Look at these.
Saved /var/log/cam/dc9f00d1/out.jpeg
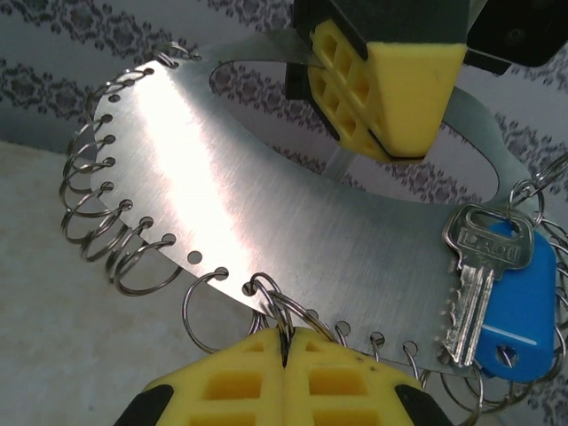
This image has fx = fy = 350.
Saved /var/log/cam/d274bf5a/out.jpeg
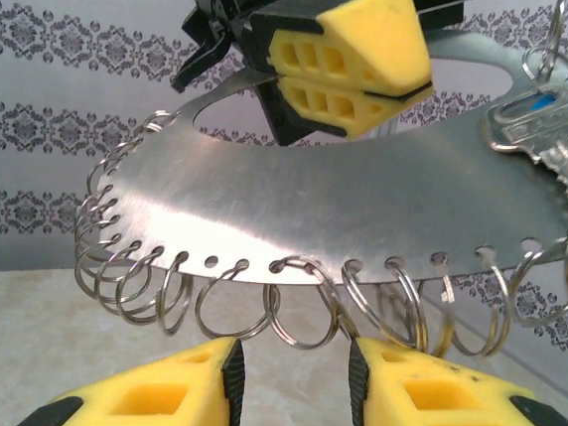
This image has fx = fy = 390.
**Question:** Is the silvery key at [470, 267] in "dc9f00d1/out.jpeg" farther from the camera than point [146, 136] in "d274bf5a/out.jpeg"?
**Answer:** no

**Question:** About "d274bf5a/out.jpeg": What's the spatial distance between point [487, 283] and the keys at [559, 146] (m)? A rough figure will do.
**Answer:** ~0.63 metres

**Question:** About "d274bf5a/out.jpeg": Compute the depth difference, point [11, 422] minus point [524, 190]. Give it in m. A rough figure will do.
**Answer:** ~0.26 metres

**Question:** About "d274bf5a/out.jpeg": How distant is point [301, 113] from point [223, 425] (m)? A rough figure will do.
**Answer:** ~0.13 metres

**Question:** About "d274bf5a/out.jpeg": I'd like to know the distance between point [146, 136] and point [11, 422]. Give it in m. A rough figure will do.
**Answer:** ~0.34 metres

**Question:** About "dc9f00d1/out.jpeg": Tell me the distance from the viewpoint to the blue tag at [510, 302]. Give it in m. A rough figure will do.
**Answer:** ~0.10 metres

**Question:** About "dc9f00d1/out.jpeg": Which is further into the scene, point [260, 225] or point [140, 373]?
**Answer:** point [140, 373]

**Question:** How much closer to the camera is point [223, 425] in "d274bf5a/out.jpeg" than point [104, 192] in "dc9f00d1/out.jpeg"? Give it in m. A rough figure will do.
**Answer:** 0.04 metres

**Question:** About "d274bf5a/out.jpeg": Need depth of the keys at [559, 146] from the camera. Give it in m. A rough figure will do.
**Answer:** ~0.09 metres

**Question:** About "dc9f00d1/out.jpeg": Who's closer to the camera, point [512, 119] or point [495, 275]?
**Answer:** point [495, 275]

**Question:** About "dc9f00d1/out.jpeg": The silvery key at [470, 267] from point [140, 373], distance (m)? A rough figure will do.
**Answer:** ~0.32 metres

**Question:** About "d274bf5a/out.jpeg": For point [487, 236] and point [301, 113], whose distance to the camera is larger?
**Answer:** point [301, 113]

